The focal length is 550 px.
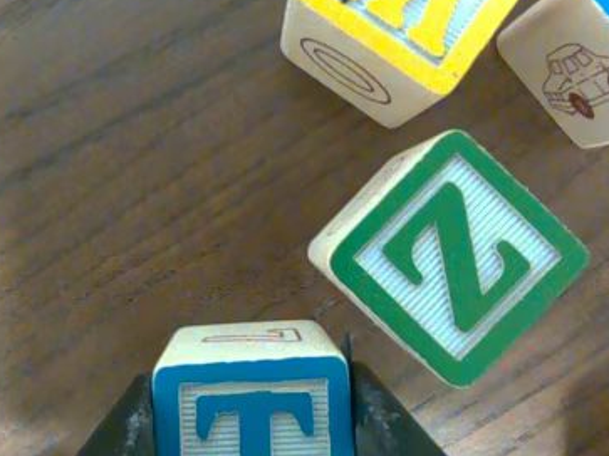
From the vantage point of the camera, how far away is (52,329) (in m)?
0.109

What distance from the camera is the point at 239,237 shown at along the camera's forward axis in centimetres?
11.3

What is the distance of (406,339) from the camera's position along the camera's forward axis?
8.5cm

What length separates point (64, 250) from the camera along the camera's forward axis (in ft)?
0.358

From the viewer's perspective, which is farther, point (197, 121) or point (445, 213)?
point (197, 121)

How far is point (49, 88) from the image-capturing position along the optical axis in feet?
0.357

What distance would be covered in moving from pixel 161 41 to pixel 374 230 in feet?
0.206

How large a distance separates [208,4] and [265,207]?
4.5cm

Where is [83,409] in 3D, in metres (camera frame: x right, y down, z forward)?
(-0.046, 0.038, 0.110)

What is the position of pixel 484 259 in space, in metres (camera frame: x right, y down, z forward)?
(0.027, 0.005, 0.086)

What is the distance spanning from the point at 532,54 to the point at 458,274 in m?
0.051

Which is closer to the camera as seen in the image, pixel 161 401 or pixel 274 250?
pixel 161 401

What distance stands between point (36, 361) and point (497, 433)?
0.320 ft

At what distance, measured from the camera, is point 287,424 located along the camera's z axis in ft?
0.259

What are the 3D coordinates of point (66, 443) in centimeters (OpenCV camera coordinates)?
(-5.0, 4.5, 10.9)

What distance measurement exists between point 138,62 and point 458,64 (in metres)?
0.064

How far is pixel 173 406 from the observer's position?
77 mm

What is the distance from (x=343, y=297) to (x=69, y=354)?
0.058 m

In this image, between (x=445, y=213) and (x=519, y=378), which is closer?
(x=445, y=213)

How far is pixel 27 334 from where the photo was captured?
0.108 m

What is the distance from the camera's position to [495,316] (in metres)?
0.086
